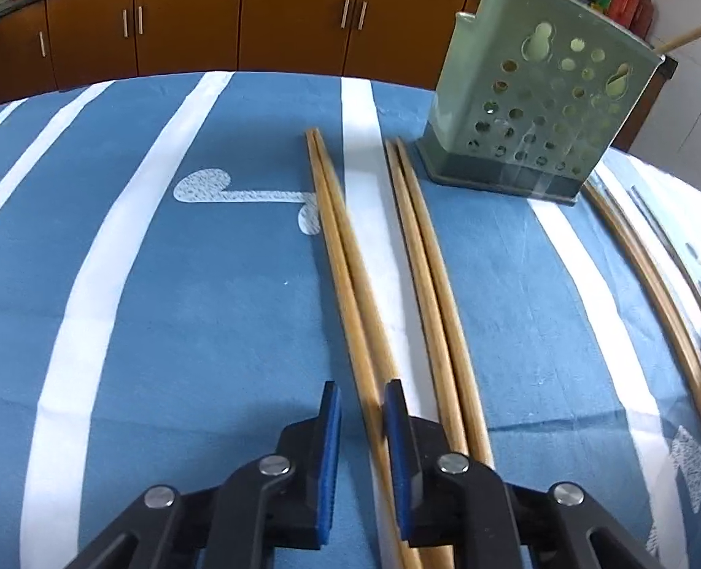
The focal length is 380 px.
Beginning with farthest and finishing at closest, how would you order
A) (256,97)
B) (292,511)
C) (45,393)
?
(256,97) → (45,393) → (292,511)

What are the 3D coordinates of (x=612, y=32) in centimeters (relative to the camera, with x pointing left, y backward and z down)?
(-14.8, -14.0, -14.9)

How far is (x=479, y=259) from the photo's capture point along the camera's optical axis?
7.64 inches

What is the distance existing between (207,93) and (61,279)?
0.211 meters

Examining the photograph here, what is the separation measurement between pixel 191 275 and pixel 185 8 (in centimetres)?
128.9

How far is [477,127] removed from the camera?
0.207 metres

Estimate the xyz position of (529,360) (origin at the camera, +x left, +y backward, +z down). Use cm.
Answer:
(-8.2, -15.7, 3.4)

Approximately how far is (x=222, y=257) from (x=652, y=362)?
0.245 metres

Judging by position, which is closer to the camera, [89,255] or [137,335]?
[137,335]

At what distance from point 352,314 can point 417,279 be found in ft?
0.132

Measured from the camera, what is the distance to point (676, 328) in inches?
7.21

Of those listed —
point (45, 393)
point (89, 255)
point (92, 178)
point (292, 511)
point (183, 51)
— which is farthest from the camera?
point (183, 51)

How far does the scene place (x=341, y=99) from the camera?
0.299 metres

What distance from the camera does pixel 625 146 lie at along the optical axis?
4.973 feet

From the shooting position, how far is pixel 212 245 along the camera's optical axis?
0.172m

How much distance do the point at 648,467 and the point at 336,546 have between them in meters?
0.154

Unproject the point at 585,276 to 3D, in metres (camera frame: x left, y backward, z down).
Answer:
(-0.146, -0.203, -0.006)

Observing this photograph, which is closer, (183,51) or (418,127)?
(418,127)

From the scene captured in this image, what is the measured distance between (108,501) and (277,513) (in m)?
0.078

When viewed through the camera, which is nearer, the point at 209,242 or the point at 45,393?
the point at 45,393

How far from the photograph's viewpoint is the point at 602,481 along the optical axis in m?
0.121

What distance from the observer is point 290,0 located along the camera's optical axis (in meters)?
0.975

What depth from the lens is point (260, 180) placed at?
20.9 centimetres
